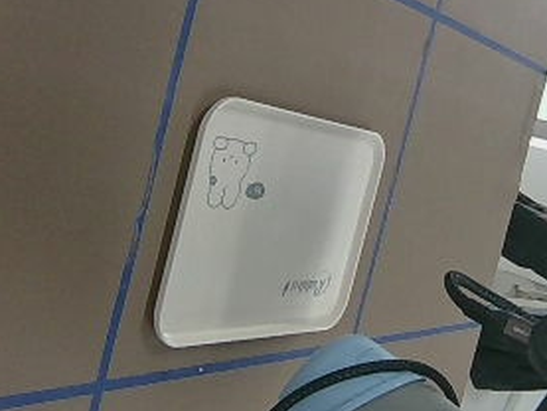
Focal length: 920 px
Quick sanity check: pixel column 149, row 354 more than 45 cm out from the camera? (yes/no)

yes

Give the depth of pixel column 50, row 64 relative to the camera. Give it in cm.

That's 63.5 cm.

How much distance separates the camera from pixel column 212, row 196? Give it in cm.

Approximately 80.3 cm.

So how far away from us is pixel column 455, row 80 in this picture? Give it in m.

The camera is 1.122 m from pixel column 455, row 80.

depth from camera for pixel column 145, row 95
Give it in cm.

Its depth is about 71.2 cm.

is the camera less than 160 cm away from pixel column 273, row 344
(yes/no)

yes

